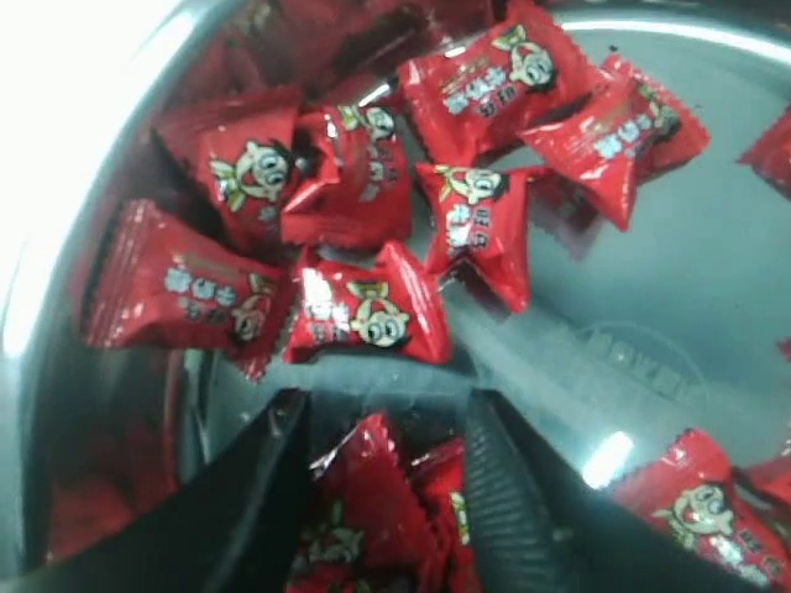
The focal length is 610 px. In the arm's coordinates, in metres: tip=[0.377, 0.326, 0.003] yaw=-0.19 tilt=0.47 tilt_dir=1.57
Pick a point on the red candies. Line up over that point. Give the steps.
Red candies: pixel (371, 494)
Going straight down, the gripper lands at: (391, 433)
Offset right in the picture: about -0.004 m
Offset up in the picture: about -0.011 m
Picture right, in the arm's axes = (cos(yaw), sin(yaw)) = (cos(-0.19), sin(-0.19)) = (0.982, -0.189)
Picture up, in the arm's axes = (-sin(yaw), cos(yaw)) = (0.189, 0.982)
Move = offset right * picture right + offset up * picture up = -0.004 * (0.982, -0.189) + (-0.011) * (0.189, 0.982) = (-0.006, -0.010) m
Goal = tip + move = (0.377, 0.326) + (-0.006, -0.010) = (0.371, 0.316) m
Length of the move = sqrt((-0.006)^2 + (-0.010)^2) = 0.012 m
Already lined up (within 0.02 m)? 0.012 < 0.02, so yes
